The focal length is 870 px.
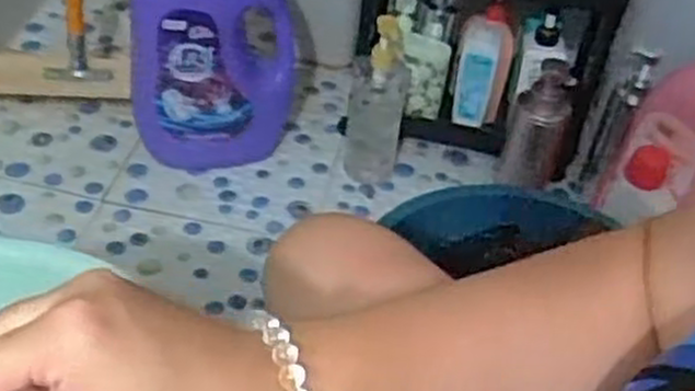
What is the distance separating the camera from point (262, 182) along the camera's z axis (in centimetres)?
128.8

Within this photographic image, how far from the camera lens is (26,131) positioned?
1319mm

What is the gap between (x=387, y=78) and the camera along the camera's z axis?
1242 mm

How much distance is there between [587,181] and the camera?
1.291 m

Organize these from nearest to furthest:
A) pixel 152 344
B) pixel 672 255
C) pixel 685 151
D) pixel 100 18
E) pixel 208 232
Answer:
pixel 152 344 → pixel 672 255 → pixel 685 151 → pixel 208 232 → pixel 100 18

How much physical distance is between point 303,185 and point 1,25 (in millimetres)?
594

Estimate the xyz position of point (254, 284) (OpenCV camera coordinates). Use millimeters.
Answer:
(-121, 116, 1138)

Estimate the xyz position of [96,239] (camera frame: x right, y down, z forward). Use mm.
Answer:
(-340, 60, 1189)

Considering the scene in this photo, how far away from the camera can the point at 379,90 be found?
121.6 cm

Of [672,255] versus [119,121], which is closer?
[672,255]

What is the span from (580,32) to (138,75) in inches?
23.70

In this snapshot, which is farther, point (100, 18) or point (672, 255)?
point (100, 18)

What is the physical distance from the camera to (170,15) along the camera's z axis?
1.119 m

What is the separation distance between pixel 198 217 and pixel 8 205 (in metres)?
0.260

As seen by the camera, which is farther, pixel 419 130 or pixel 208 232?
pixel 419 130

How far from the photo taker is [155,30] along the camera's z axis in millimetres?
1126

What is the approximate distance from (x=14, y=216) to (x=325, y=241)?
0.763 meters

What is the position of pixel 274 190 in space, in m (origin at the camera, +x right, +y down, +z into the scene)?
(-0.107, -0.007, 1.281)

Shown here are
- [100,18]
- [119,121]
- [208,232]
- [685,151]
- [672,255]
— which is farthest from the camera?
[100,18]

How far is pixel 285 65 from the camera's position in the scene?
3.950 ft

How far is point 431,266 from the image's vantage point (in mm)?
555

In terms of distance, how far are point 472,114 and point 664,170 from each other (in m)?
0.366

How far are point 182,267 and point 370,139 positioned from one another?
1.075 feet
